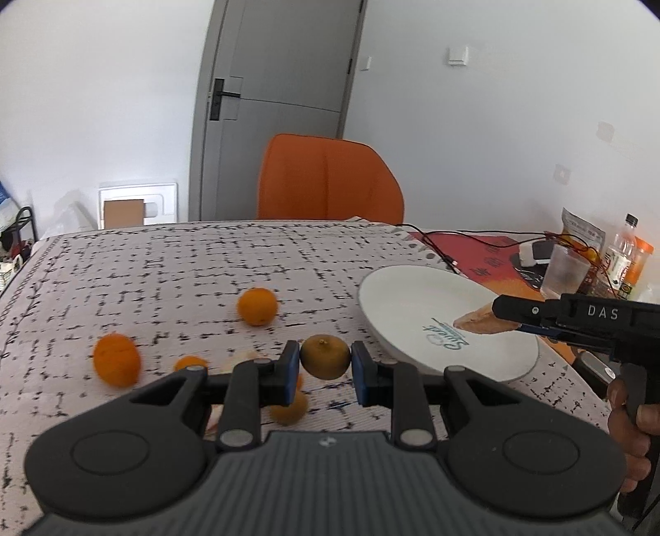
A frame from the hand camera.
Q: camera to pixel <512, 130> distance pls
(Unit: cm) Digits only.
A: 78
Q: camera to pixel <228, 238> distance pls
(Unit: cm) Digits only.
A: 46
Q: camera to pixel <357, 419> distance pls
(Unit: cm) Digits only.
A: 21
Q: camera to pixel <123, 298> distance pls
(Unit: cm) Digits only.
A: 27
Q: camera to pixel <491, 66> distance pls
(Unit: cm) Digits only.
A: 78
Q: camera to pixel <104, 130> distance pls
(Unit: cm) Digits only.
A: 114
